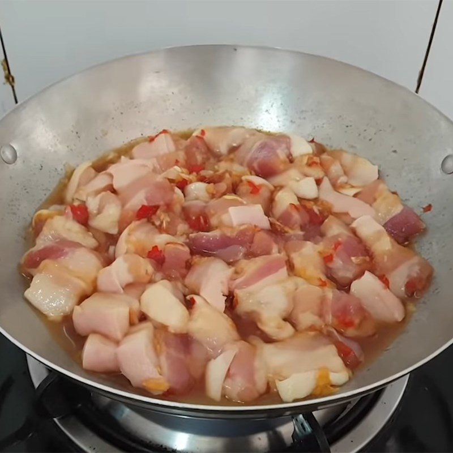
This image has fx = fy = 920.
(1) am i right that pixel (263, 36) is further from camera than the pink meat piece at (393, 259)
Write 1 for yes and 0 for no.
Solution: 1
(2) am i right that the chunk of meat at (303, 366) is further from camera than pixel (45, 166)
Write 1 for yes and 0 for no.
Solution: 0
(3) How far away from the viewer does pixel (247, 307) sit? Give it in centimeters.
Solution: approx. 66.0 centimeters
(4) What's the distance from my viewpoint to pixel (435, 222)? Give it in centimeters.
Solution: approx. 73.3 centimeters
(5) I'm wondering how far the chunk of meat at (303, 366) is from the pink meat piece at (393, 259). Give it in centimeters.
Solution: approx. 13.4 centimeters
